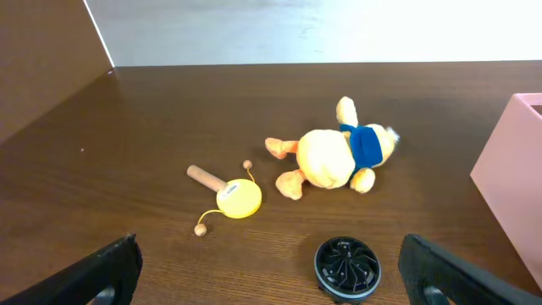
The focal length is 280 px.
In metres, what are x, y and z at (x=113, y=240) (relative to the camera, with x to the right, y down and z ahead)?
(-0.168, 0.091, 0.287)

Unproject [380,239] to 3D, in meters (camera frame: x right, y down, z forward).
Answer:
(0.103, 0.082, 0.261)

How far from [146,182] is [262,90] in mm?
272

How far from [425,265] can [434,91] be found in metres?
0.467

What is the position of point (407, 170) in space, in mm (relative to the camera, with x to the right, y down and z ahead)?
(162, 21, 327)

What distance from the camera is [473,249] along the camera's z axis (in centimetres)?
24.4

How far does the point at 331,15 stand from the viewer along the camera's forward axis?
53.5 cm

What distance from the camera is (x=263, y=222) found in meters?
0.288

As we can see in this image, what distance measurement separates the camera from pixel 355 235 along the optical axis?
267mm

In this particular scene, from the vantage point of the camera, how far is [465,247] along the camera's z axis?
9.69 inches

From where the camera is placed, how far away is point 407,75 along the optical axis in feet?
1.690

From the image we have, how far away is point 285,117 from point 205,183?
17.8cm

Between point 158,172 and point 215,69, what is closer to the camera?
point 158,172

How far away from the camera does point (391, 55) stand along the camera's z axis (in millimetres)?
562

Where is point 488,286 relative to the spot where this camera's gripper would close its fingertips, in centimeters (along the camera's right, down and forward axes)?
(4.8, -0.5, -3.6)

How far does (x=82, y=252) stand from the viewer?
27.9 cm

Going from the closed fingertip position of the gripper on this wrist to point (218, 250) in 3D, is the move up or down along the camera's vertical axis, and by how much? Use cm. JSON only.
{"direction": "down", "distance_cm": 6.1}

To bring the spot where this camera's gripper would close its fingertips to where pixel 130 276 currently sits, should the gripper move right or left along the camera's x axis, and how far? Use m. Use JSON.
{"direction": "left", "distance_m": 0.046}

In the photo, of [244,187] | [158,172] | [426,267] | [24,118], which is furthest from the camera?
[24,118]

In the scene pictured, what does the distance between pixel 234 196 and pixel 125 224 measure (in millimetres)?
124

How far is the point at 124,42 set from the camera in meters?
0.653

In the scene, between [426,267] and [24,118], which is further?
[24,118]

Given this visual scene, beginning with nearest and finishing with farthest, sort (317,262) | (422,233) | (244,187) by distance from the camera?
1. (317,262)
2. (422,233)
3. (244,187)

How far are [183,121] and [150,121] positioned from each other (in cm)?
6.1

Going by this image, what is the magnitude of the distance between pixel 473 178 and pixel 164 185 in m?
0.363

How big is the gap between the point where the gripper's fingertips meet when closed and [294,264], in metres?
0.170
